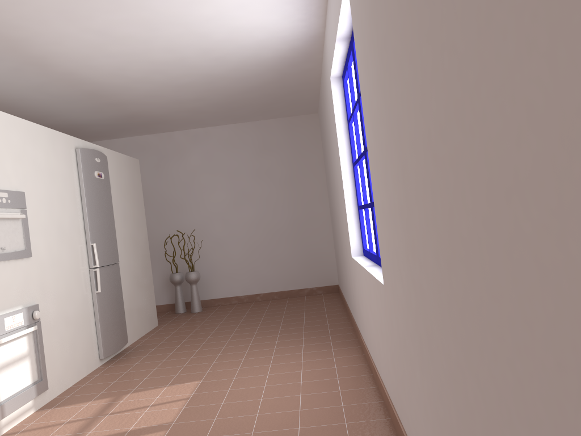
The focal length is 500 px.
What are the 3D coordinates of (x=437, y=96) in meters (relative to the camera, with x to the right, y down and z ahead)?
(0.31, -0.26, 1.07)

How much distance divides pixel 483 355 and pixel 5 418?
3061 millimetres

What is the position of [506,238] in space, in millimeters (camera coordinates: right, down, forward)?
(336, 31, 780)

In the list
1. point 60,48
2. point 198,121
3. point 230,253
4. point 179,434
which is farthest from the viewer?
point 230,253

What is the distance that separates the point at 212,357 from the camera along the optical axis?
4.17m

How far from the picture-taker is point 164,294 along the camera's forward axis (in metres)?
7.07

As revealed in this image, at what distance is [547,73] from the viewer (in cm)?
60

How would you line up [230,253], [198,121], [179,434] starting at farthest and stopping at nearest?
[230,253] → [198,121] → [179,434]

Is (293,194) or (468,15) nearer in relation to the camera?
(468,15)

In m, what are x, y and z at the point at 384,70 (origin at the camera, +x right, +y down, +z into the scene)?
(0.31, -0.48, 1.64)

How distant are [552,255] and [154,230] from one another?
6.83 meters

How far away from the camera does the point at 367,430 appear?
2.43 metres

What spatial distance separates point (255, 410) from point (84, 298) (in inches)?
81.8

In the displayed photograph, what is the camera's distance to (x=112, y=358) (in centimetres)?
458

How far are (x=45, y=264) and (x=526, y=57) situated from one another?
12.2 ft

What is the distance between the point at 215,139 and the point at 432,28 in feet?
20.3

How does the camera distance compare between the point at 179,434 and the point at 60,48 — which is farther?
the point at 60,48

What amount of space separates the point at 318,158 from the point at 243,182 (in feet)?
3.60

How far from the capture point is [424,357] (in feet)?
5.08

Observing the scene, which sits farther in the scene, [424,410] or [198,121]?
[198,121]

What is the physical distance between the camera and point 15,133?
11.4 feet

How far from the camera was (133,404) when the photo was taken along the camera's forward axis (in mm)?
3228

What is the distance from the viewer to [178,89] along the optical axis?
5.08 m
